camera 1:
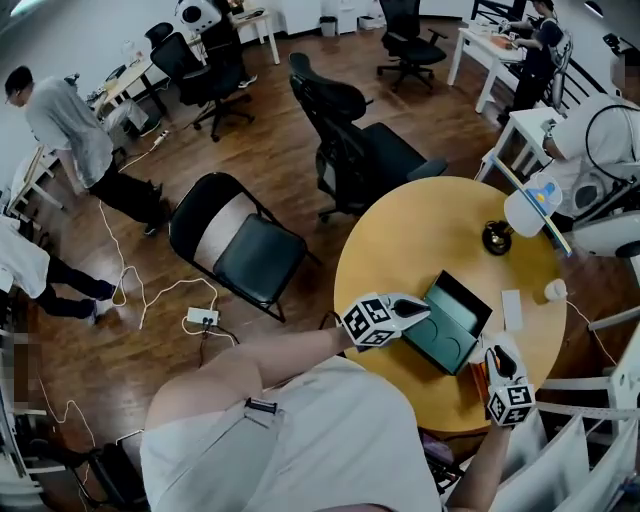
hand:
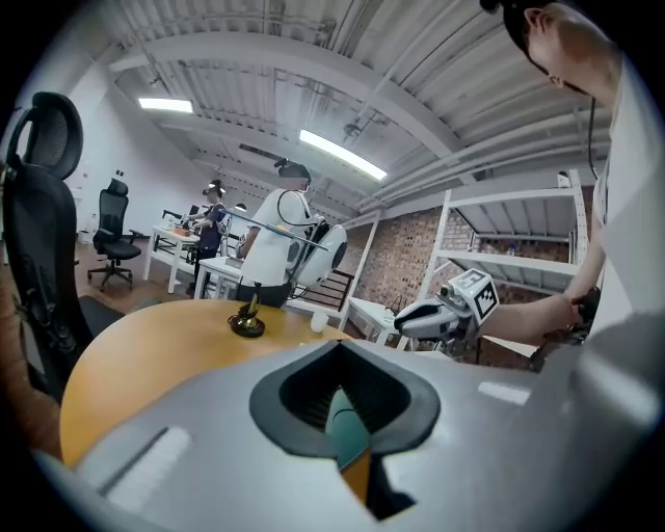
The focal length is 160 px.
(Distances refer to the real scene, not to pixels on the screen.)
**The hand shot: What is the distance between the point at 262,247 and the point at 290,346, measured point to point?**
They're about 376mm apart.

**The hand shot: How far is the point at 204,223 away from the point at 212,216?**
That's roughly 168mm.

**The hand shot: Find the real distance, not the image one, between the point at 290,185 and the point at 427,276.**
The distance is about 1238mm.

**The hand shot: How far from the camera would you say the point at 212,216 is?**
Looks like 1826mm.

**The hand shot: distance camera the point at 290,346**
534mm.

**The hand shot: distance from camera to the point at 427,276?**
The point at 427,276 sits about 1165mm away.

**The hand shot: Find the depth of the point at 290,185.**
956mm.

